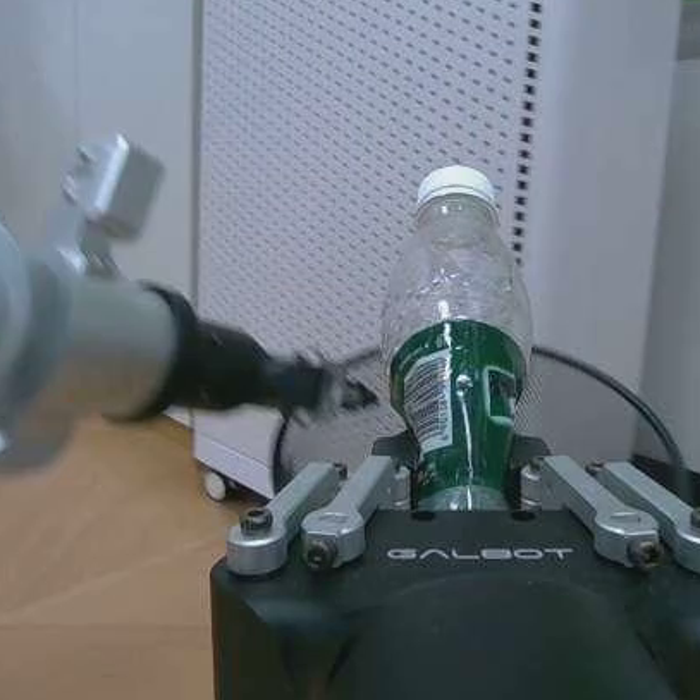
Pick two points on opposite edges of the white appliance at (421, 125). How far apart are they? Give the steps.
True size ≈ 60.0 cm
Opposite edges: (199, 120), (664, 131)
Apparent size = √((664 − 199)² + (131 − 120)²) = 465 px
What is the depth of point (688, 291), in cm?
103.7
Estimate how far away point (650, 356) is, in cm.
108.5
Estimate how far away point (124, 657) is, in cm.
65.5
